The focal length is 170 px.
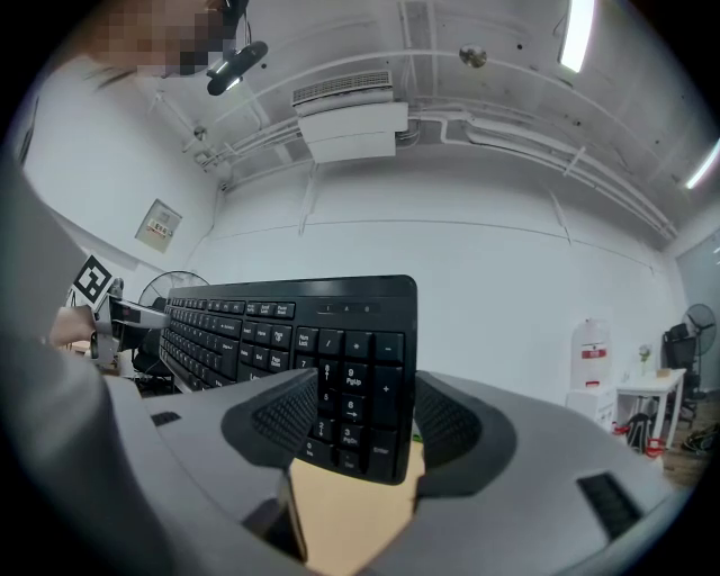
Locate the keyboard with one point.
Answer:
(354, 377)

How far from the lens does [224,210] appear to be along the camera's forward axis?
6.474 feet

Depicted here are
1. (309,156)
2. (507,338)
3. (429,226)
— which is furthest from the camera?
(309,156)

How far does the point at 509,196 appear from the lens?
3.943ft

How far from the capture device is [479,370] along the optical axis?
33.81 inches

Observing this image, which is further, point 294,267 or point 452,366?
point 294,267

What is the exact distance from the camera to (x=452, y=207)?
4.161 ft

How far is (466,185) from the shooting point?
1.326 m

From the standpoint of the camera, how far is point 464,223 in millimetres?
1201

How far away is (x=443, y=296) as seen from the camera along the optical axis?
1.057 meters

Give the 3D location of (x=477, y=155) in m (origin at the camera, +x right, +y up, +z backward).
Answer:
(1.337, 1.522, -1.443)

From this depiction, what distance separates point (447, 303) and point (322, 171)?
195.9cm

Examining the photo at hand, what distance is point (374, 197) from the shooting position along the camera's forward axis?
1459 millimetres

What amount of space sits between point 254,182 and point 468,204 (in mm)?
2672

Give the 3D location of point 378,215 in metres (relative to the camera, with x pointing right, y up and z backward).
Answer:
(0.142, 0.612, -1.376)

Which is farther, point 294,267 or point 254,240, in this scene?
point 254,240

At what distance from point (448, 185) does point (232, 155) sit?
257.6 cm

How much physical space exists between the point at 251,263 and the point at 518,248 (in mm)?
2363
